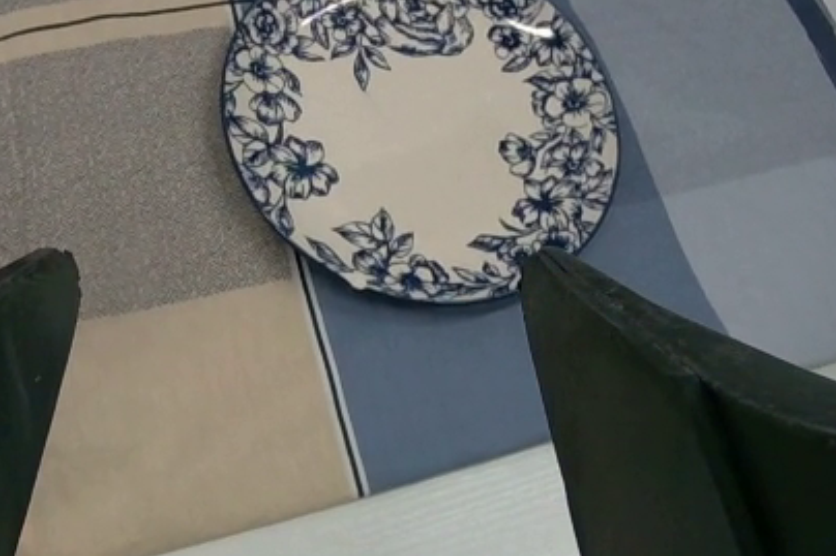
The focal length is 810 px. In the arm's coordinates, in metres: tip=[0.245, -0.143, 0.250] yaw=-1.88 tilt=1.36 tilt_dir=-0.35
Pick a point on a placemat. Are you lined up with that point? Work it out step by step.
Placemat: at (245, 393)
Spot straight below the gripper: (227, 444)
Gap right in the picture ≈ 0.008 m
Gap up in the picture ≈ 0.022 m
Picture right, in the arm's axes = (cos(yaw), sin(yaw)) = (cos(-1.88), sin(-1.88)) = (-0.304, -0.953)
Picture up, in the arm's axes = (-sin(yaw), cos(yaw)) = (0.953, -0.304)
Move = gap right × picture right + gap up × picture up = 0.008 × (-0.304, -0.953) + 0.022 × (0.953, -0.304) = (0.019, -0.014) m
Goal = tip + move = (0.245, -0.143) + (0.019, -0.014) = (0.264, -0.157) m
Distance to move = √(0.019² + (-0.014)²) = 0.024 m
Lined up (within 0.02 m)? 0.024 ≥ 0.02, so no
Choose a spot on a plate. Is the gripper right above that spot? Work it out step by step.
Plate: at (423, 131)
Spot straight below the gripper: (227, 444)
Gap right in the picture ≈ 0.097 m
Gap up in the picture ≈ 0.162 m
Picture right, in the arm's axes = (cos(yaw), sin(yaw)) = (cos(-1.88), sin(-1.88)) = (-0.304, -0.953)
Picture up, in the arm's axes = (-sin(yaw), cos(yaw)) = (0.953, -0.304)
Move = gap right × picture right + gap up × picture up = 0.097 × (-0.304, -0.953) + 0.162 × (0.953, -0.304) = (0.125, -0.142) m
Goal = tip + move = (0.245, -0.143) + (0.125, -0.142) = (0.370, -0.285) m
Distance to move = √(0.125² + (-0.142)²) = 0.189 m
Lined up (within 0.02 m)? 0.189 ≥ 0.02, so no
